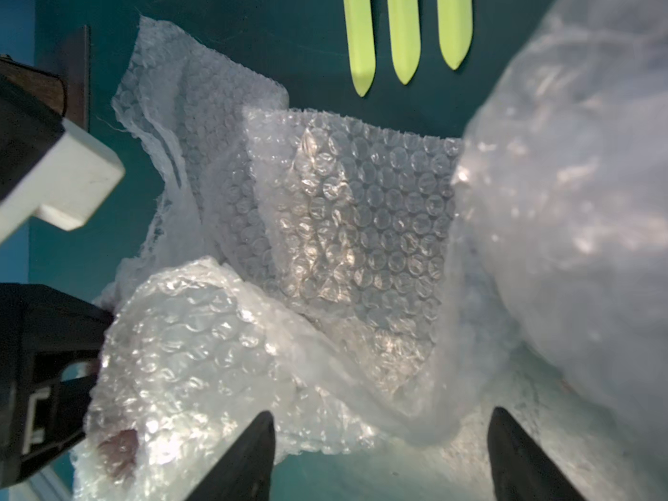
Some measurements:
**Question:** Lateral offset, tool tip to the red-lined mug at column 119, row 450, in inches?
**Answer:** left by 4.6 in

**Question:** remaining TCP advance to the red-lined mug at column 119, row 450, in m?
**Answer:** 0.032 m

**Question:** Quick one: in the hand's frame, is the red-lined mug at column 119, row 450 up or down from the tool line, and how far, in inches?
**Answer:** down by 2.0 in

